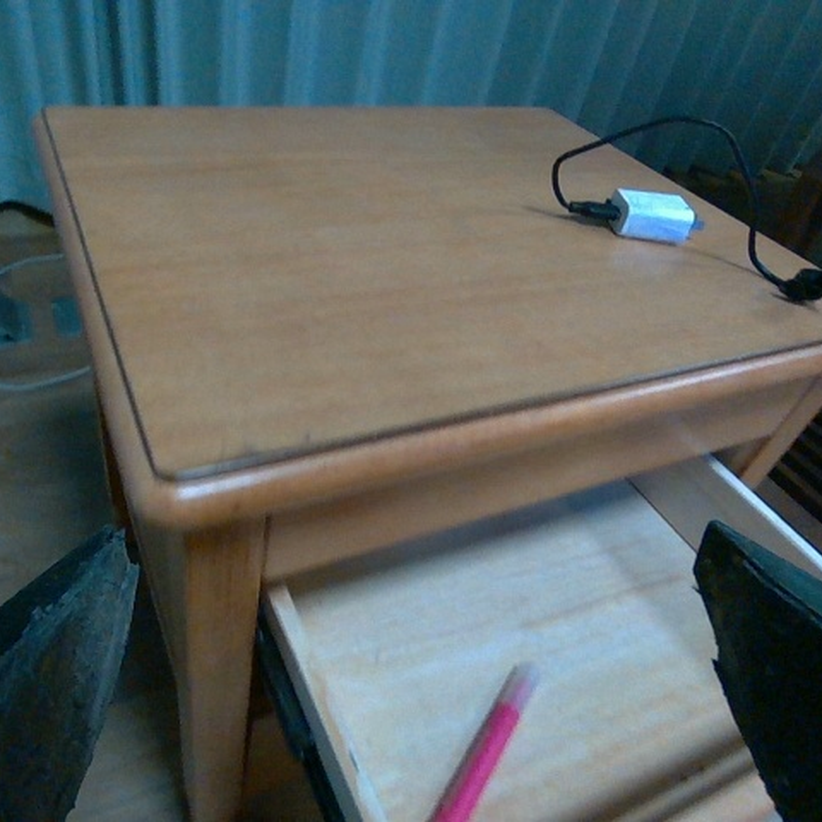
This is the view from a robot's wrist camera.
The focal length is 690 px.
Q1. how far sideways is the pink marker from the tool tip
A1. Right by 5.7 cm.

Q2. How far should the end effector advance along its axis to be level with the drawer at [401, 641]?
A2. Around 23.6 cm.

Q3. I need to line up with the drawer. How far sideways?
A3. Right by 3.3 cm.

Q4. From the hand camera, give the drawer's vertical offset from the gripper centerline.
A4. Down by 27.7 cm.

